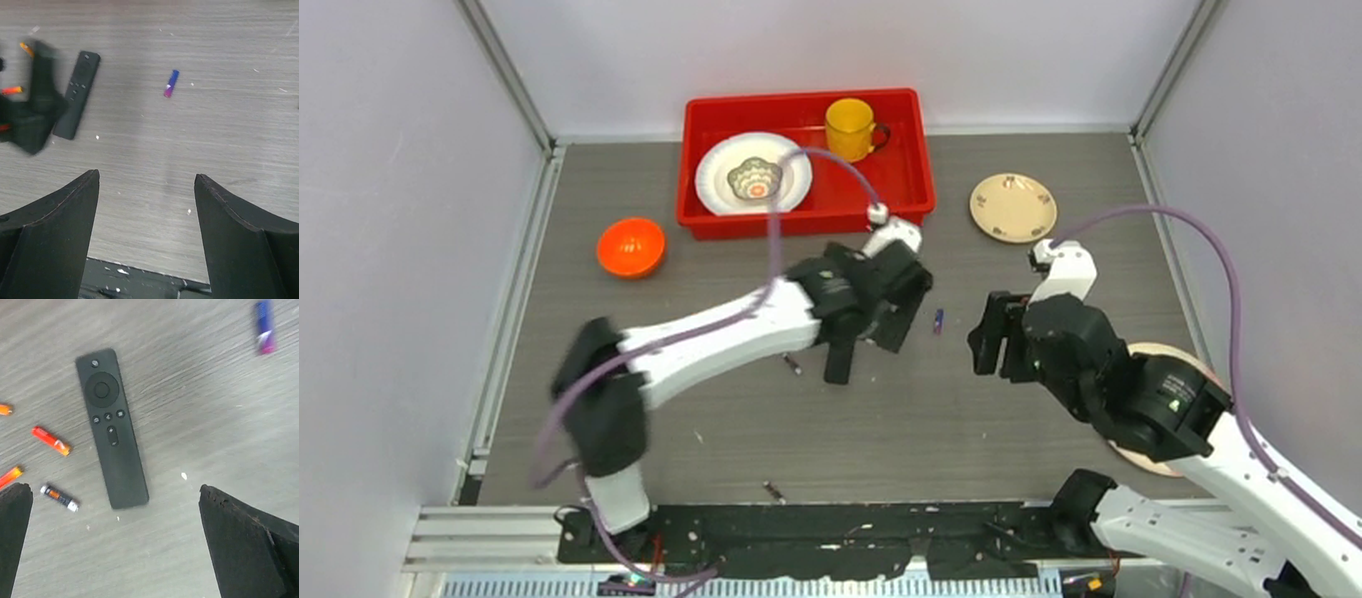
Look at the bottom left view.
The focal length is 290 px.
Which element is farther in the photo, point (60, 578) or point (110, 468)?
point (60, 578)

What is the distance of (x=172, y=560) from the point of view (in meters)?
0.296

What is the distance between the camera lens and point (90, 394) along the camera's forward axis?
0.262 m

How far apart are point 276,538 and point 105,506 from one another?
0.743 feet

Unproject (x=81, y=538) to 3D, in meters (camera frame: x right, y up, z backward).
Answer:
(-0.073, -0.096, -0.299)

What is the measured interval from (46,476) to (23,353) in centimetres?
12.6

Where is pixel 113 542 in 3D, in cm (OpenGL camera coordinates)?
(-3.8, -9.9, -29.7)

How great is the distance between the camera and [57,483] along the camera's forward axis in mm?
291

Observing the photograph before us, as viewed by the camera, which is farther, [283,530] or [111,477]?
[111,477]

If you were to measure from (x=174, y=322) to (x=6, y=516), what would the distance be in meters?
0.221

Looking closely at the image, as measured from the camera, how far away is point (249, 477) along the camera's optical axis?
0.277 meters

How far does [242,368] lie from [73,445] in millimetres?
172

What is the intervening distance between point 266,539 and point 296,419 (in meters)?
0.210

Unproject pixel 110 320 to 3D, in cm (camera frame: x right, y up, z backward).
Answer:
(-3.6, 11.8, -26.4)

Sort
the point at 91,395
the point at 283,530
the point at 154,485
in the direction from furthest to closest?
1. the point at 154,485
2. the point at 91,395
3. the point at 283,530

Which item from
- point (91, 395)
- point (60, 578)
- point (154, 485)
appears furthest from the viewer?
point (60, 578)

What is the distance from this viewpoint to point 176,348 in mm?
264

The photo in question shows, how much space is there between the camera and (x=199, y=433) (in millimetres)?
274

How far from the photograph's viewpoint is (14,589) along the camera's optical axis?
315 mm

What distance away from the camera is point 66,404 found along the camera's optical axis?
0.911 ft

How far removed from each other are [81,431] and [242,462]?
15.6cm

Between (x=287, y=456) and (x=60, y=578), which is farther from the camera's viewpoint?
(x=60, y=578)

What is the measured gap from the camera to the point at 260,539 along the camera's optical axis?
0.090m
